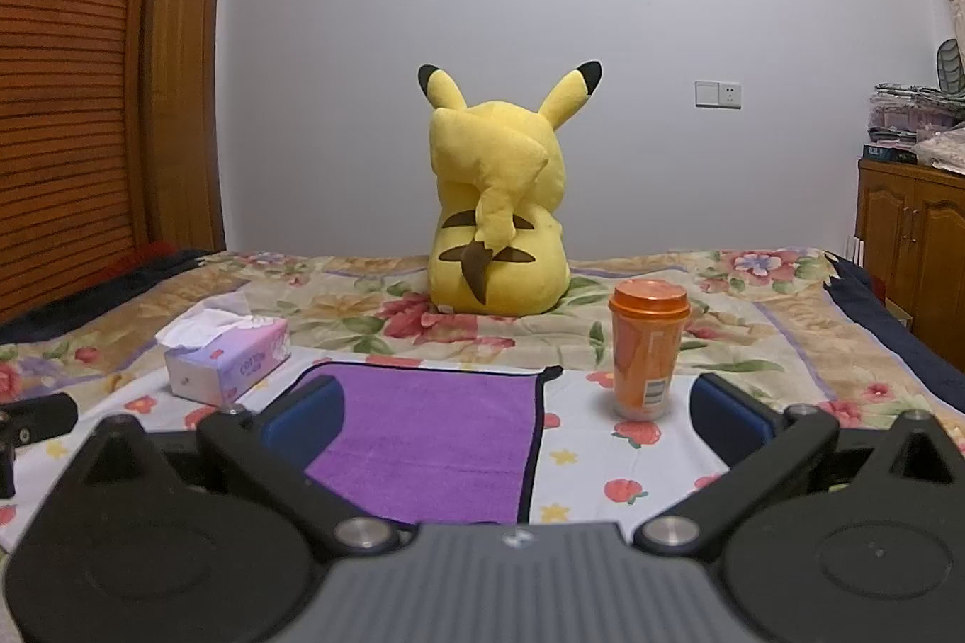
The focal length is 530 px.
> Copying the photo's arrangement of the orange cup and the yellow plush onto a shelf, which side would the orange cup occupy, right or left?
right
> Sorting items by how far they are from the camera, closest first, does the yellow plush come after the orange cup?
yes
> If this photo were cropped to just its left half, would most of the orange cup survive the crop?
no
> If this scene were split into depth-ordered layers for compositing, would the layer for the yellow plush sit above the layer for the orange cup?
no
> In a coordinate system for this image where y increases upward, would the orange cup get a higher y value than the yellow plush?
no
